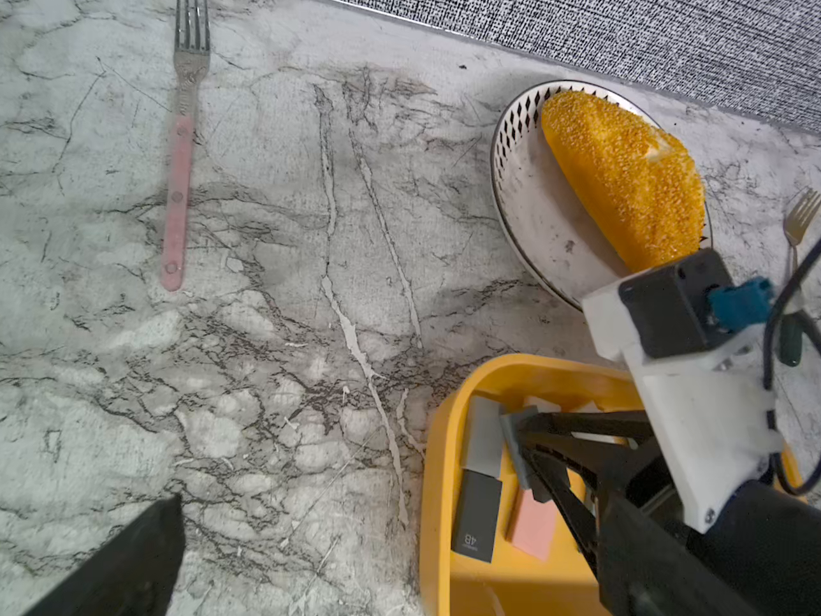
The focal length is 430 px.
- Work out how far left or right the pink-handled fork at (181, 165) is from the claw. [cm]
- Left 13.2 centimetres.
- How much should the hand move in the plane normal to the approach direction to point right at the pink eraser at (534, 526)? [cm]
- Right 9.5 centimetres and down 16.1 centimetres.
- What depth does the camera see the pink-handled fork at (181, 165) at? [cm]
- 28.2 centimetres.
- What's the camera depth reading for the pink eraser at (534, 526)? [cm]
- 26.6 centimetres.
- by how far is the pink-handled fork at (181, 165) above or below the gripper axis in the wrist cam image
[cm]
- Up 2.2 centimetres.
